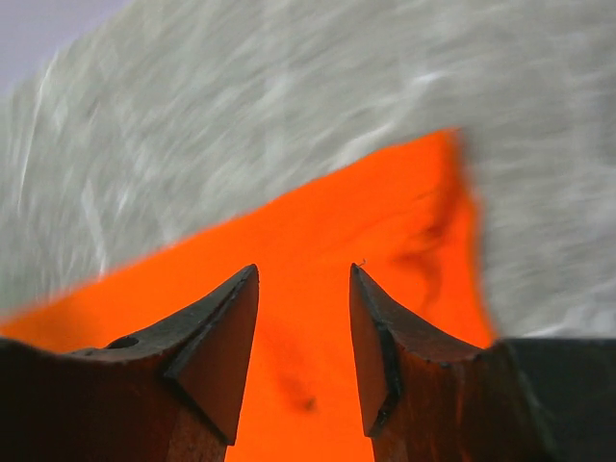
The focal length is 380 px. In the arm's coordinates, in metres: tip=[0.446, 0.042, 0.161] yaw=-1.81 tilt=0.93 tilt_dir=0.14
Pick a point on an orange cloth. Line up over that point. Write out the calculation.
Orange cloth: at (397, 214)
Spot straight below the gripper: (397, 248)
Error right in the image: about 0.000 m
Error up in the image: about 0.025 m
Image right, in the arm's axes = (cos(yaw), sin(yaw)) = (cos(-1.81), sin(-1.81)) = (-0.237, -0.972)
Image up, in the arm's axes = (-sin(yaw), cos(yaw)) = (0.972, -0.237)
Move = error right * image right + error up * image up = 0.000 * (-0.237, -0.972) + 0.025 * (0.972, -0.237) = (0.024, -0.006) m
Target = tip + move = (0.446, 0.042) + (0.024, -0.006) = (0.470, 0.036) m
Length of the move = sqrt(0.024^2 + (-0.006)^2) = 0.025 m
Lined up already (within 0.02 m)? 0.025 >= 0.02, so no
